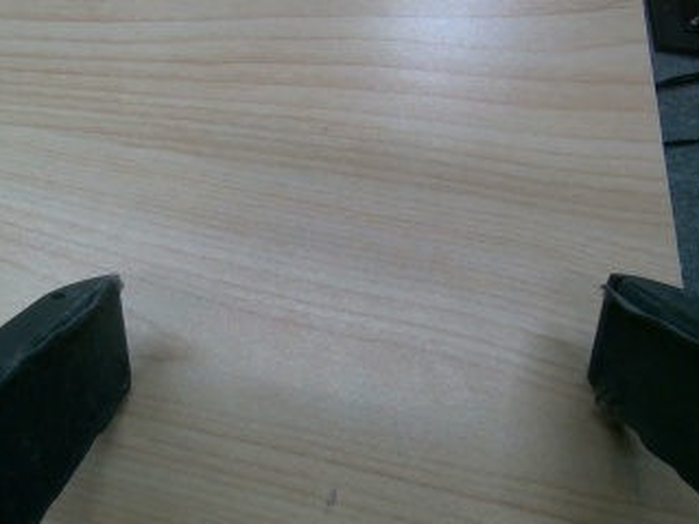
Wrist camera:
How far from the camera would you say the surface at <496, 105> is (metres)? Leave out the unit. -> 0.138
So how far is the surface at <5, 118> from the surface at <193, 405> (metres)? Leave out the unit. -> 0.102
For the log: distance between the surface at <228, 306> and the surface at <496, 105> (metres)? Leave out the unit. -> 0.094
In this picture, how far from the camera is the surface at <228, 306> (metres)? Leave out the unit. -> 0.108
